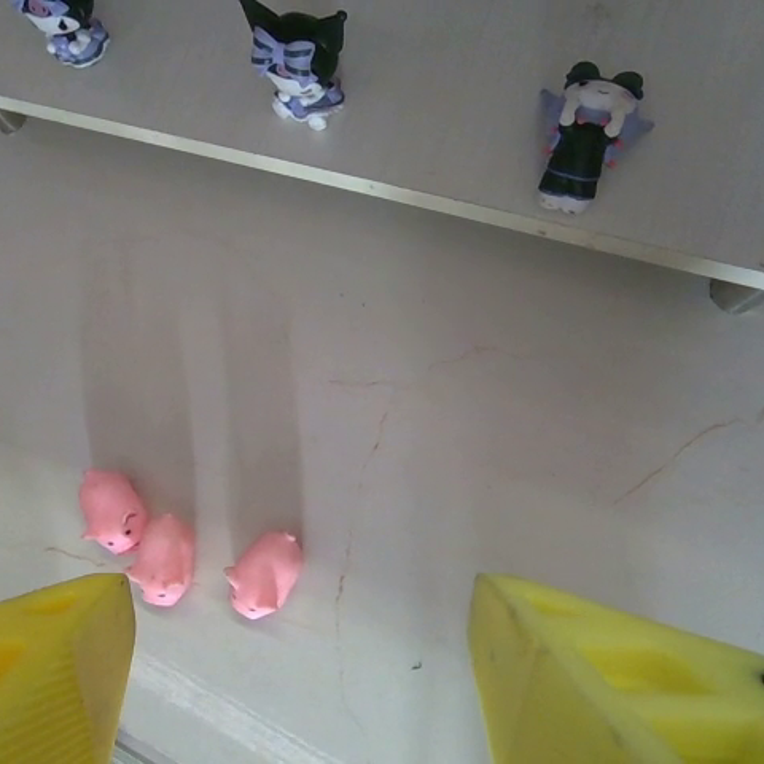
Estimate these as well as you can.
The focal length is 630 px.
A graduated filter darkens the photo progressively toward its bottom edge. Which of the pig near <261, 580> or the dark purple-black figurine near <78, 38> gets darkened more? The pig.
Turning the picture a quarter turn counterclockwise, is the pig near <261, 580> then above or below the dark purple-black figurine near <78, 38>? Above.
Going from the top of the image toward the bottom, which do you get to later: the dark purple-black figurine near <78, 38> or the pig near <261, 580>? The pig.
